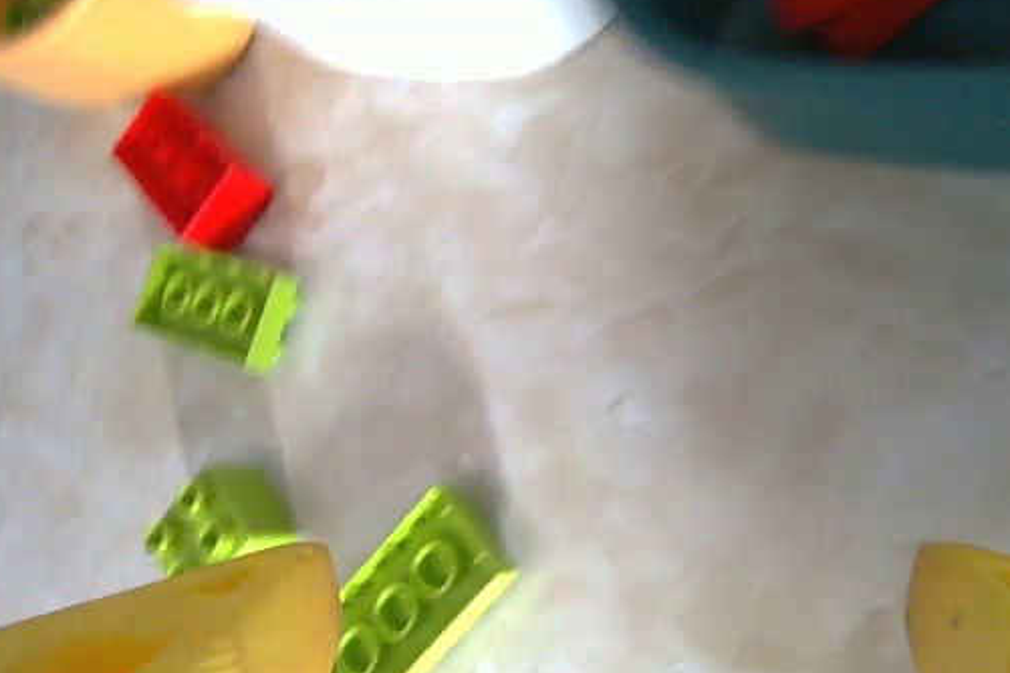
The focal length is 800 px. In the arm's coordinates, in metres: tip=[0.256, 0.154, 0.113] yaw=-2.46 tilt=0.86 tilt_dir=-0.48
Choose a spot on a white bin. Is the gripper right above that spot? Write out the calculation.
White bin: pixel (509, 3)
Where the gripper would land: (807, 563)
Error right in the picture ≈ -0.057 m
Error up in the picture ≈ 0.139 m
Picture right, in the arm's axes = (cos(yaw), sin(yaw)) = (cos(-2.46), sin(-2.46)) = (-0.777, -0.630)
Picture up, in the arm's axes = (-sin(yaw), cos(yaw)) = (0.630, -0.777)
Move = error right * picture right + error up * picture up = -0.057 * (-0.777, -0.630) + 0.139 * (0.630, -0.777) = (0.132, -0.072) m
New position = tip + move = (0.256, 0.154) + (0.132, -0.072) = (0.388, 0.082) m
Distance to move = sqrt(0.132^2 + (-0.072)^2) = 0.150 m
Lined up (within 0.02 m)? 0.150 >= 0.02, so no
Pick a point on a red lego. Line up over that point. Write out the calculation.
Red lego: pixel (200, 186)
Where the gripper would land: (807, 563)
Error right in the picture ≈ -0.197 m
Error up in the picture ≈ 0.124 m
Picture right, in the arm's axes = (cos(yaw), sin(yaw)) = (cos(-2.46), sin(-2.46)) = (-0.777, -0.630)
Picture up, in the arm's axes = (-sin(yaw), cos(yaw)) = (0.630, -0.777)
Move = error right * picture right + error up * picture up = -0.197 * (-0.777, -0.630) + 0.124 * (0.630, -0.777) = (0.231, 0.028) m
New position = tip + move = (0.256, 0.154) + (0.231, 0.028) = (0.487, 0.182) m
Distance to move = sqrt(0.231^2 + 0.028^2) = 0.233 m
Already lined up (within 0.02 m)? 0.233 >= 0.02, so no
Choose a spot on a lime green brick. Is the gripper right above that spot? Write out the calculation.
Lime green brick: pixel (438, 573)
Where the gripper would land: (807, 563)
Error right in the picture ≈ -0.094 m
Error up in the picture ≈ -0.002 m
Picture right, in the arm's axes = (cos(yaw), sin(yaw)) = (cos(-2.46), sin(-2.46)) = (-0.777, -0.630)
Picture up, in the arm's axes = (-sin(yaw), cos(yaw)) = (0.630, -0.777)
Move = error right * picture right + error up * picture up = -0.094 * (-0.777, -0.630) + (-0.002) * (0.630, -0.777) = (0.072, 0.061) m
New position = tip + move = (0.256, 0.154) + (0.072, 0.061) = (0.328, 0.215) m
Distance to move = sqrt(0.072^2 + 0.061^2) = 0.094 m
Lined up (within 0.02 m)? 0.094 >= 0.02, so no
